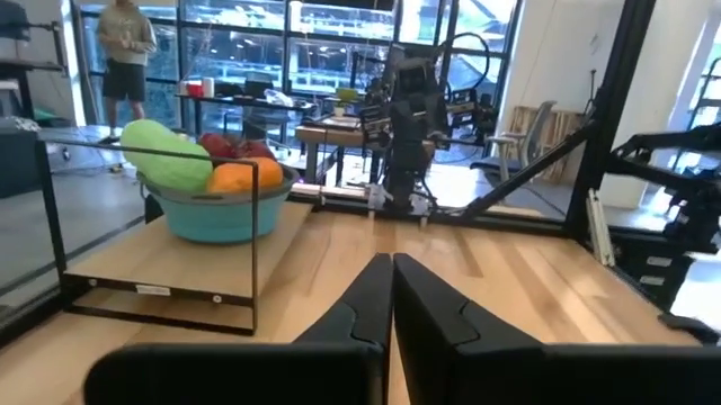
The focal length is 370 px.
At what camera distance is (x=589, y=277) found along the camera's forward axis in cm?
58.5

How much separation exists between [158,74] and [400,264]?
5.223 meters

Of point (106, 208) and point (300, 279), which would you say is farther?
point (106, 208)

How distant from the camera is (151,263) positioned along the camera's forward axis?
0.392 meters

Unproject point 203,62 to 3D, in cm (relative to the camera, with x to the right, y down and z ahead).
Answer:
(-190.2, -171.2, 431.4)

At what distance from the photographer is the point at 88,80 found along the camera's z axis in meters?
4.139

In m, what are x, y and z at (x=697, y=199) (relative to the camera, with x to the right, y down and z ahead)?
(0.661, -0.013, 0.712)

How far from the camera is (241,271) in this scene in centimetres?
39.9

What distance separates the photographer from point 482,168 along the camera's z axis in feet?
11.523

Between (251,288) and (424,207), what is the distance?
0.452 m

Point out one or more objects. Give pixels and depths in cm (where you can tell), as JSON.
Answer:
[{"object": "person", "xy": [124, 45]}, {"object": "small label", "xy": [152, 289], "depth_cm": 35.9}, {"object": "raised shelf", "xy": [134, 264], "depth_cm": 38.6}]

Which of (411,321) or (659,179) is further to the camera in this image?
(659,179)

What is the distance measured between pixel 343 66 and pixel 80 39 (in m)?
2.911

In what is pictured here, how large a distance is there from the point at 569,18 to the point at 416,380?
4690 millimetres

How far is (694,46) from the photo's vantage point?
3338mm

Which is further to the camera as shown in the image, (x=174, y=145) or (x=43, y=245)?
(x=43, y=245)

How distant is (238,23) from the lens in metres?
4.165

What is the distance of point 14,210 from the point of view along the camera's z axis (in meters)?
2.556
